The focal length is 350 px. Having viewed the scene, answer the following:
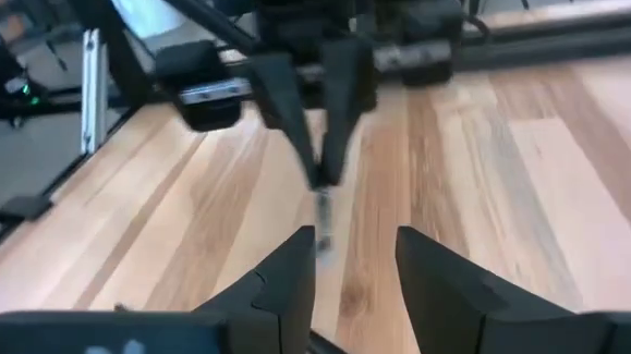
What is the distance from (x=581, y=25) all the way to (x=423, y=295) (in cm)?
45.5

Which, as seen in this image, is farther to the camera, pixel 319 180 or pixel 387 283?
pixel 387 283

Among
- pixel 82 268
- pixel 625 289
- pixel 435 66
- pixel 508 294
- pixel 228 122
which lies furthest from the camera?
pixel 82 268

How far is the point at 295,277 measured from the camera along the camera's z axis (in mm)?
71

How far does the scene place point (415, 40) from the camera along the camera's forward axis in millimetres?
213

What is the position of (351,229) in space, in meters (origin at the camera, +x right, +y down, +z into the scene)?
(0.026, 0.038, 0.255)

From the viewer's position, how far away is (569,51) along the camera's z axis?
0.369 meters

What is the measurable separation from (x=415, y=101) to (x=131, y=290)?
1.004ft

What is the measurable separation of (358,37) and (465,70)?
0.244 m

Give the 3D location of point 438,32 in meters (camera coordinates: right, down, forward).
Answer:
(0.072, -0.085, 0.205)

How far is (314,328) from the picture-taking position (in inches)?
8.04

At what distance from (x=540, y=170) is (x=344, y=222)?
0.151 meters

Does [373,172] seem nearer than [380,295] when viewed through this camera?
No

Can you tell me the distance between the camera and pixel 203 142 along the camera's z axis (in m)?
0.392

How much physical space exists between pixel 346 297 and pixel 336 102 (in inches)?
4.57

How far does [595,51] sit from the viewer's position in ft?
1.196

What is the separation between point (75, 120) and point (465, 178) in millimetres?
527

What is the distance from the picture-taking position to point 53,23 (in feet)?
11.241

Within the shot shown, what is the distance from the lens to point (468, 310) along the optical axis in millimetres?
63

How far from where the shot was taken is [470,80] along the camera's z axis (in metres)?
0.379

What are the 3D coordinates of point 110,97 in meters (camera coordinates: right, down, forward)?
(-0.267, -0.104, 0.465)

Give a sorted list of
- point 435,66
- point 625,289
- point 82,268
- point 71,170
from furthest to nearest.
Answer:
point 71,170
point 82,268
point 435,66
point 625,289
